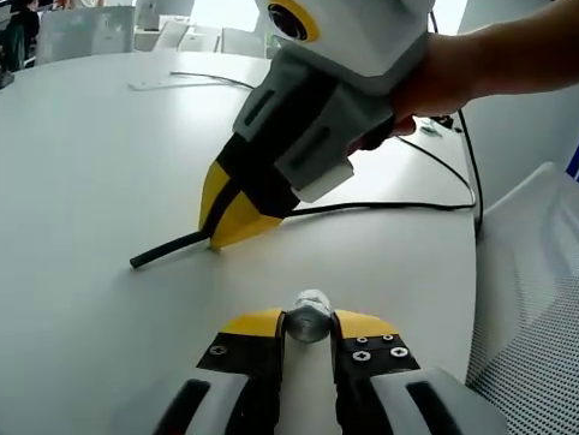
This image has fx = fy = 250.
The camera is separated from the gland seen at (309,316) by 11.8 cm.
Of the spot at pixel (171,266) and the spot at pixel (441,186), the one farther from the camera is the spot at pixel (441,186).
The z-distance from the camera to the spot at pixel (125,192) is 17.9 cm.
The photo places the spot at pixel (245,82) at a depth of 59.6 cm.
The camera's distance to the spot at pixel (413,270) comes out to 20.4 cm.
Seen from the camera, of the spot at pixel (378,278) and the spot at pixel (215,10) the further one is the spot at pixel (215,10).
